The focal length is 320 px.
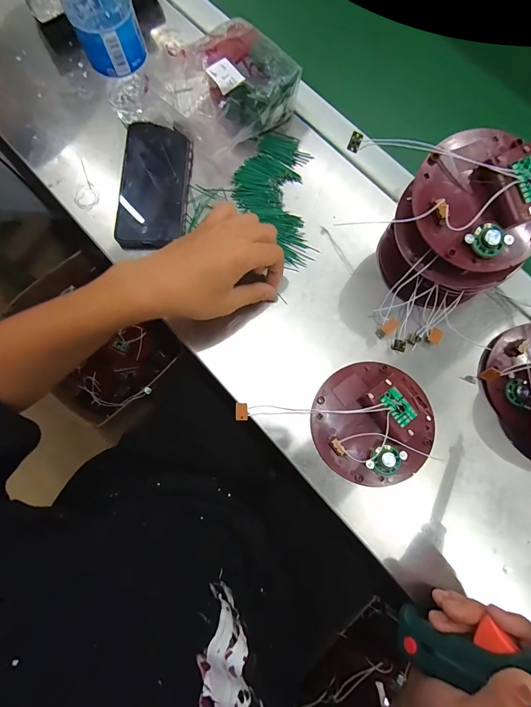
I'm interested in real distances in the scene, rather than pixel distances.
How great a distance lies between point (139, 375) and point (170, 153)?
50.7 centimetres

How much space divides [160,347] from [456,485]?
2.286 feet

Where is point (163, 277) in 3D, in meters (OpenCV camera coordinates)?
(-0.084, -0.063, 0.268)

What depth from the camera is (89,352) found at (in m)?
0.328

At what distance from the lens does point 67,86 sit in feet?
1.417

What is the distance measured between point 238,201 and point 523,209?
0.277 metres

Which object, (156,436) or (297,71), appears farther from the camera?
(156,436)

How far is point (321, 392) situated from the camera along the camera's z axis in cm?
33.9

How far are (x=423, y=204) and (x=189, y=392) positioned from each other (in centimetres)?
41.0

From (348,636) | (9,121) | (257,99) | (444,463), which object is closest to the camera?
(257,99)

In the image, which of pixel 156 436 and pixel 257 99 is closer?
pixel 257 99

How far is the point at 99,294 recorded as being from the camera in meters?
0.278

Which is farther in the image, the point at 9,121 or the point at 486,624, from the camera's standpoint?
the point at 9,121

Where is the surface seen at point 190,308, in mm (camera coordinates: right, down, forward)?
(-69, -41, 295)

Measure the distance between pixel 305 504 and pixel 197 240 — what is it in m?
0.454

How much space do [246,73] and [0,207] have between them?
0.578 m

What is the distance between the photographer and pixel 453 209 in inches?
10.73

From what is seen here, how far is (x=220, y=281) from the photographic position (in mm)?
293

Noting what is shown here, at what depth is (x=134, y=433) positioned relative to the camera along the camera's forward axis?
0.496 metres

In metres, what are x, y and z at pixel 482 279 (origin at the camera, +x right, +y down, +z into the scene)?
(0.201, -0.069, 0.300)

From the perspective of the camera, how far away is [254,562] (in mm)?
385

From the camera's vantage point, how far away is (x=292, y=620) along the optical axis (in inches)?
19.30

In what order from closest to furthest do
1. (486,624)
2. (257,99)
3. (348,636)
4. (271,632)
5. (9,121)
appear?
1. (486,624)
2. (257,99)
3. (271,632)
4. (9,121)
5. (348,636)
